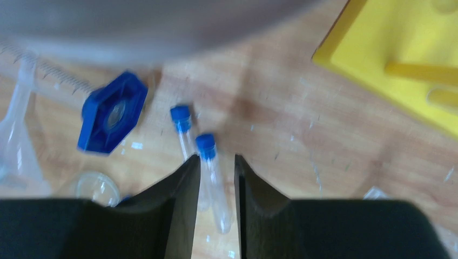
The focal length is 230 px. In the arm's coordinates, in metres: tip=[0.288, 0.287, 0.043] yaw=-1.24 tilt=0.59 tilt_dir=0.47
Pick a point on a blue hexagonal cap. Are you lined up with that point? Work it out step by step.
Blue hexagonal cap: pixel (113, 103)
Where the gripper would land: (221, 145)
Offset right in the picture ~ -0.057 m
Offset up in the picture ~ 0.037 m
Picture right, in the arm's axes = (cos(yaw), sin(yaw)) = (cos(-1.24), sin(-1.24)) = (0.325, -0.946)
Picture up, in the arm's axes = (-sin(yaw), cos(yaw)) = (0.946, 0.325)
Move = offset right * picture right + offset up * picture up = -0.057 * (0.325, -0.946) + 0.037 * (0.946, 0.325) = (0.016, 0.066) m
Target = tip + move = (0.288, 0.287) + (0.016, 0.066) = (0.304, 0.353) m
Length of the move = sqrt(0.016**2 + 0.066**2) = 0.068 m
Lined up (within 0.02 m)? 0.068 >= 0.02, so no
